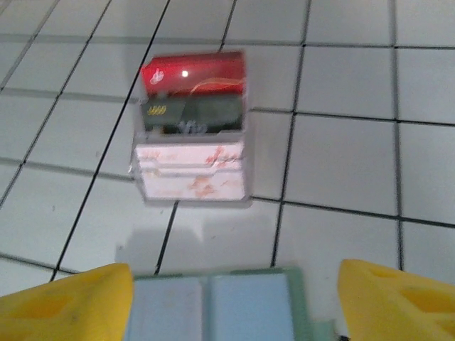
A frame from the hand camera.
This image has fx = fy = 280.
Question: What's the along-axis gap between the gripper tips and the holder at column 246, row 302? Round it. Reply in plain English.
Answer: Still 0.08m.

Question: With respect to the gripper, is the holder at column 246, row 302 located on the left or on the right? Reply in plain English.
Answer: Right, no doubt.

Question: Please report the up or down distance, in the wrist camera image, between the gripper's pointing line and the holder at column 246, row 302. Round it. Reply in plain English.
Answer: Roughly 0.12m down.

